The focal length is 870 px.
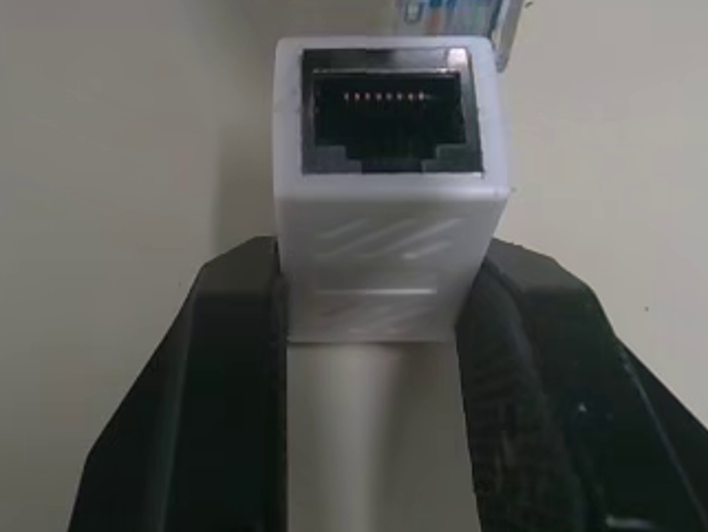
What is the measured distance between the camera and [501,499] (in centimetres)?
8.2

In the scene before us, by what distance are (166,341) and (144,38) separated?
0.053m

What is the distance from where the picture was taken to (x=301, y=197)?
7.6 cm

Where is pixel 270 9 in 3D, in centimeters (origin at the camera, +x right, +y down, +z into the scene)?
(-1.1, -3.5, 11.6)

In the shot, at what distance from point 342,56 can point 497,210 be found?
0.78 inches

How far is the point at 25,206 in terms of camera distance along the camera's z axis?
105 millimetres

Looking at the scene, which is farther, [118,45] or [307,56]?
[118,45]

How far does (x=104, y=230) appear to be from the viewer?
105 millimetres

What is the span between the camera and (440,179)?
0.251 ft

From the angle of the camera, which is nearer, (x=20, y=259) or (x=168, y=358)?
(x=168, y=358)

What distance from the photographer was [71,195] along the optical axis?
0.106 m

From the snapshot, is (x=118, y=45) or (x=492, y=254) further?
(x=118, y=45)

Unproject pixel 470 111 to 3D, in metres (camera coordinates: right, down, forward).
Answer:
(0.011, -0.014, 0.079)

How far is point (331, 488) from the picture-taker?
9.9 centimetres

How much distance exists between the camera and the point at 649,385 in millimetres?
72
